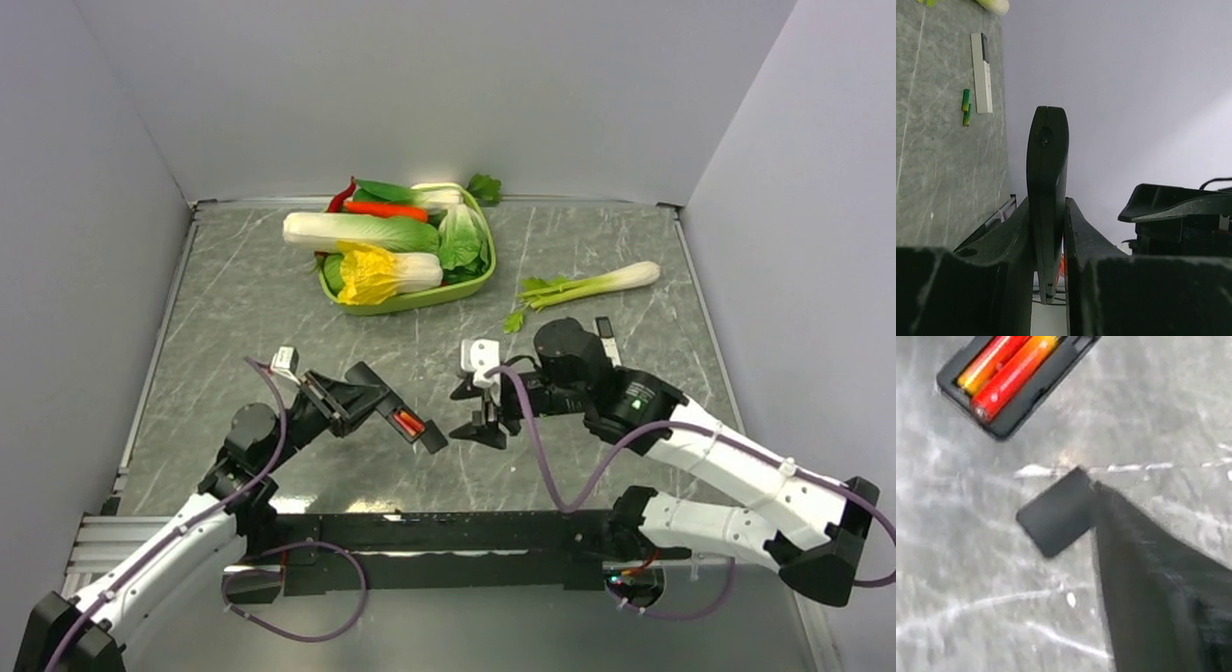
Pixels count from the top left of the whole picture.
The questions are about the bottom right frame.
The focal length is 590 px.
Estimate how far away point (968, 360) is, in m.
0.223
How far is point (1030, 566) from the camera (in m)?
0.382
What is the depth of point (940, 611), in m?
0.371
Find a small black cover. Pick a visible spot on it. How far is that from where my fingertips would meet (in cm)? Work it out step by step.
Where the fingertips would meet: at (984, 501), depth ~ 14.9 cm
Small black cover: at (1054, 510), depth ~ 39.0 cm
Forward = object depth - fingertip depth = 39.0 - 14.9 = 24.1 cm
Right of the fingertips ~ 3.8 cm
Down from the fingertips ~ 3.6 cm
Total distance = sqrt(forward**2 + right**2 + down**2) = sqrt(24.1**2 + 3.8**2 + 3.6**2) = 24.7 cm
